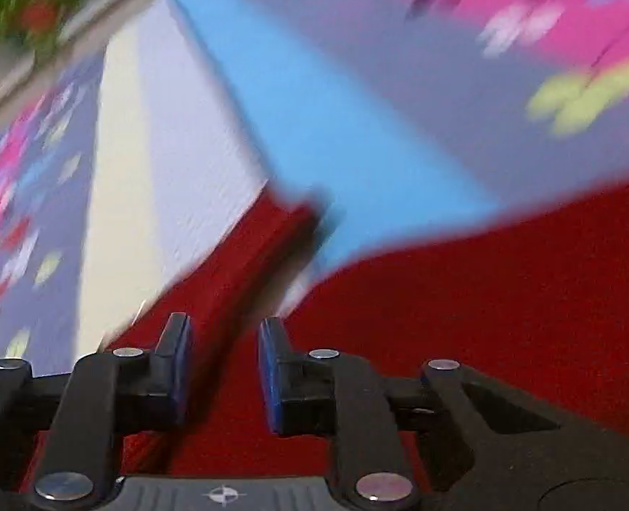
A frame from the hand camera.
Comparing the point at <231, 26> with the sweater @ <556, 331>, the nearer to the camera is the sweater @ <556, 331>.
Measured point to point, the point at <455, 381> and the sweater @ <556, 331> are 13.2 centimetres apart.
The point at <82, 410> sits 7.3 centimetres from the camera.
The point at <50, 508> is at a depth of 5.2 centimetres.
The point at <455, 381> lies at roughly 9.0 centimetres from the camera.
